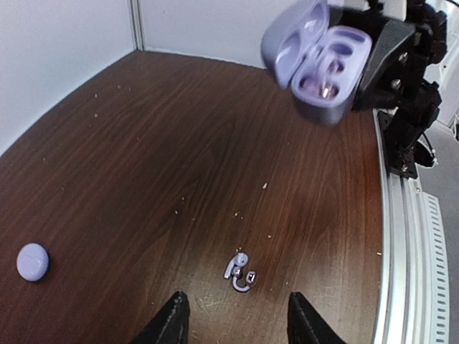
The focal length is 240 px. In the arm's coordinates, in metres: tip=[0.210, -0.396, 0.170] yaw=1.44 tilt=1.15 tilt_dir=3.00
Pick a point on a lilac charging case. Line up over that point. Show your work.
Lilac charging case: at (316, 59)
Spot straight below the gripper: (230, 334)
Error right in the image ≈ 0.032 m
Error up in the image ≈ 0.085 m
Image right, in the arm's axes = (cos(yaw), sin(yaw)) = (cos(1.44), sin(1.44)) = (0.130, 0.991)
Image up, in the arm's axes = (-sin(yaw), cos(yaw)) = (-0.991, 0.130)
Move = error right * image right + error up * image up = 0.032 * (0.130, 0.991) + 0.085 * (-0.991, 0.130) = (-0.080, 0.043) m
New position = tip + move = (0.210, -0.396) + (-0.080, 0.043) = (0.130, -0.353) m
Length of the move = sqrt((-0.080)^2 + 0.043^2) = 0.091 m
Lined up already (within 0.02 m)? 0.091 >= 0.02, so no
